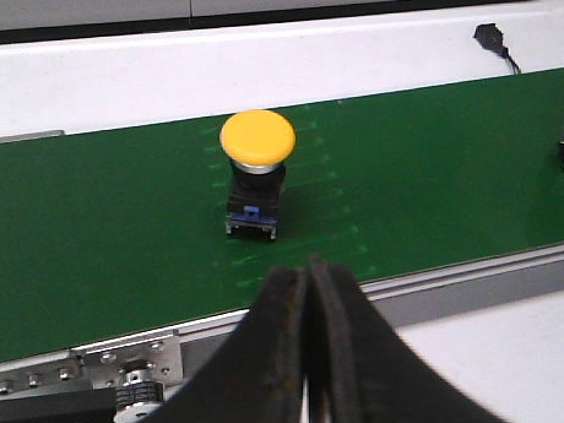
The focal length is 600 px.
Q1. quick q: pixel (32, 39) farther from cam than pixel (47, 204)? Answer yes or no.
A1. yes

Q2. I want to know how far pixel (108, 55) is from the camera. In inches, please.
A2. 21.4 inches

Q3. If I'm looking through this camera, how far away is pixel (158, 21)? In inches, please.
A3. 22.3 inches

